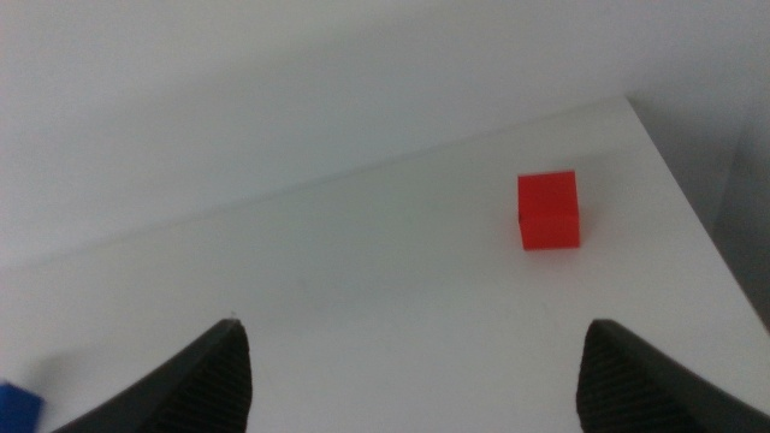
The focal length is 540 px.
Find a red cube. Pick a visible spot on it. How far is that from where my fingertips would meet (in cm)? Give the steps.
Where the fingertips would meet: at (415, 360), depth ≈ 11.9 cm
Red cube: at (549, 218), depth ≈ 47.3 cm
Ahead = object depth − fingertip depth = 47.3 − 11.9 = 35.4 cm
Right of the fingertips ≈ 13.6 cm
Down from the fingertips ≈ -2.9 cm
Straight-line distance = √(ahead² + right² + down²) = √(35.4² + 13.6² + (-2.9)²) = 38.0 cm
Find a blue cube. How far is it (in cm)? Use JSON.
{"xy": [19, 402], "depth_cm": 52.7}
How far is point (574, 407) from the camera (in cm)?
42.3
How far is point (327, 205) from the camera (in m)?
0.62
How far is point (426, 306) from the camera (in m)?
0.51
